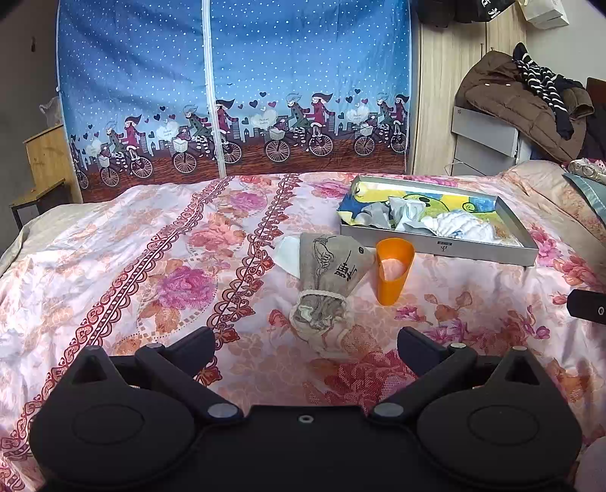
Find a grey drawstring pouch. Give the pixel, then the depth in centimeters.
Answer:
[328,273], 33.2 centimeters

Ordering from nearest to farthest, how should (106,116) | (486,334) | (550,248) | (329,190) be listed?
(486,334) → (550,248) → (329,190) → (106,116)

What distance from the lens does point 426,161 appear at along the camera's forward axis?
1.24 meters

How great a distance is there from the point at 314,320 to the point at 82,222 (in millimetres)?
658

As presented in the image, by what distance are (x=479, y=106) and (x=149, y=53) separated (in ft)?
4.37

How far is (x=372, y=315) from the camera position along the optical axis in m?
0.33

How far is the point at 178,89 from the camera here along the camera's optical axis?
34.66 inches

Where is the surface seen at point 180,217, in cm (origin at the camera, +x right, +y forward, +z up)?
(-25.6, 52.9, 8.7)

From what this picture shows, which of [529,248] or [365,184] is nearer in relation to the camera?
[529,248]

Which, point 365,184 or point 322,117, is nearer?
point 365,184

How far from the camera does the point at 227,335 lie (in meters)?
0.30

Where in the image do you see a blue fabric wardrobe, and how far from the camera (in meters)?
(227, 95), 0.934 meters

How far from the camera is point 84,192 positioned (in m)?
1.05

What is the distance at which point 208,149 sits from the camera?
1041 millimetres

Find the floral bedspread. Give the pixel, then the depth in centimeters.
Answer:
(133, 265), 39.9 centimeters

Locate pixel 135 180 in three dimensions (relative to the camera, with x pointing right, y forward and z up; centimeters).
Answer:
(-75.9, 105.5, 35.4)

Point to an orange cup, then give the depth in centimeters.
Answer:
(393, 271), 37.0 centimeters

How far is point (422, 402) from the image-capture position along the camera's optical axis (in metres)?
0.06

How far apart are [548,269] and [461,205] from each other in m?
0.26

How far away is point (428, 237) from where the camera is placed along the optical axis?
41.3 cm

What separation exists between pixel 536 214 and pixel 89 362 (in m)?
0.85
